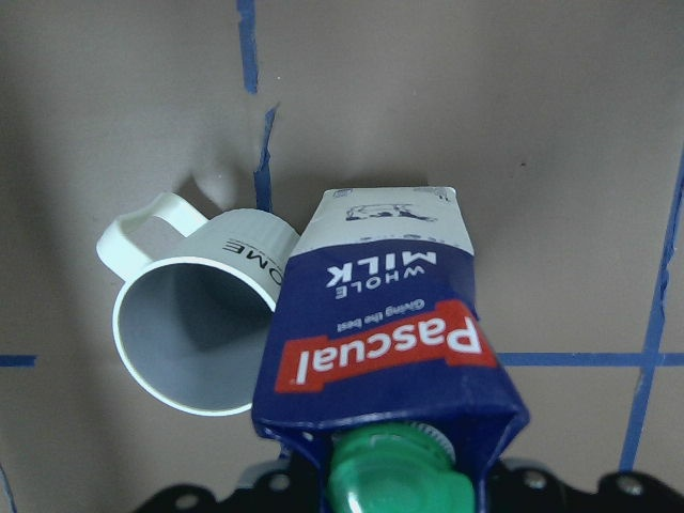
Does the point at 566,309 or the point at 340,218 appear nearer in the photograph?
the point at 340,218

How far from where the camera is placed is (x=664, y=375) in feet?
1.06

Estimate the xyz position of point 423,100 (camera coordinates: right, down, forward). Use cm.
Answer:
(4.2, -8.4, 27.4)

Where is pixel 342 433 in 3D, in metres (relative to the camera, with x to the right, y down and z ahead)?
(-0.001, 0.044, 0.119)

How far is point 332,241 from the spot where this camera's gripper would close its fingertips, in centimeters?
7.6

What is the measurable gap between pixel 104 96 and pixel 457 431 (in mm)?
271

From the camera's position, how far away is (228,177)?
297 mm

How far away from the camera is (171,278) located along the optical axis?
0.27 m

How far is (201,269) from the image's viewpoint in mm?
305

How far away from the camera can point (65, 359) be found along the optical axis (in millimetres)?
351

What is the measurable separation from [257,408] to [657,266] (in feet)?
0.90

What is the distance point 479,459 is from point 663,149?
0.789ft

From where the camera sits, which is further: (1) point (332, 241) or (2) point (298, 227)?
(2) point (298, 227)

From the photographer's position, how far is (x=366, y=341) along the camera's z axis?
0.14 metres

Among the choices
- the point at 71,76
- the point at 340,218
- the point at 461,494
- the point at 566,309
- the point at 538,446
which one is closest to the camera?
the point at 461,494

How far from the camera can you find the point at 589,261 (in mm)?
300

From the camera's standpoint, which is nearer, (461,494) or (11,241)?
(461,494)

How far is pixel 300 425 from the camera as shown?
4.65 inches

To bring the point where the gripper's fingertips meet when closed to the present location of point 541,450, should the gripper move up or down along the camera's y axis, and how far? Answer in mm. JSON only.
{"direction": "down", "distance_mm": 81}

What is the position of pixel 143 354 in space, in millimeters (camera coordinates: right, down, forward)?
(-102, 51, 246)

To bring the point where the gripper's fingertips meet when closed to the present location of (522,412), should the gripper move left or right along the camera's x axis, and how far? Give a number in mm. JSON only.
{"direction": "right", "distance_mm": 30}

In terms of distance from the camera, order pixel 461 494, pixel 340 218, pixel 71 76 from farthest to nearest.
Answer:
pixel 71 76 → pixel 340 218 → pixel 461 494

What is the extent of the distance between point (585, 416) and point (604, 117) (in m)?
0.20

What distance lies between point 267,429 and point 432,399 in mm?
41

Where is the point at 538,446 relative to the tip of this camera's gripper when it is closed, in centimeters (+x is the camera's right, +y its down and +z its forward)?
(12.4, 7.7, 19.1)

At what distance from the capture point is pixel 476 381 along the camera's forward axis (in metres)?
0.12

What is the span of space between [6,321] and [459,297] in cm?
33.4
